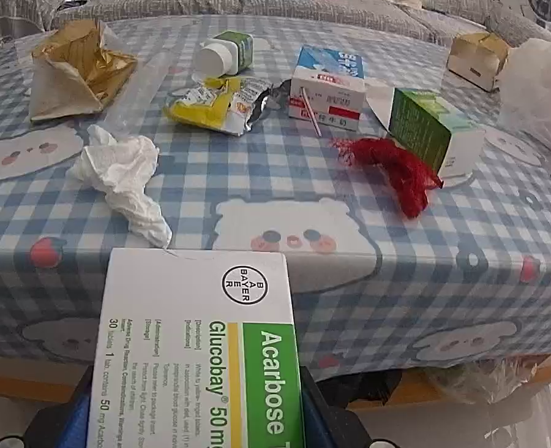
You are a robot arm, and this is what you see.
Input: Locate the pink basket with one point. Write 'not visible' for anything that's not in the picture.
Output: not visible
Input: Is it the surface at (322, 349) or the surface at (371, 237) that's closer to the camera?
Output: the surface at (371, 237)
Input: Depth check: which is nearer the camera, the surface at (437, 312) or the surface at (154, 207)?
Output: the surface at (154, 207)
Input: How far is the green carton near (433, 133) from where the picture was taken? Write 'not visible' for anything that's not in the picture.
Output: 28.3 centimeters
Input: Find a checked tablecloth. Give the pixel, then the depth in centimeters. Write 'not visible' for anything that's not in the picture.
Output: (253, 176), 26.4 centimeters
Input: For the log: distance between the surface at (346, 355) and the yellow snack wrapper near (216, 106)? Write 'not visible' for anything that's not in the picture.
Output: 23.0 centimeters
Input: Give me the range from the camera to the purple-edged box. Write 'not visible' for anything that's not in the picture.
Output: not visible
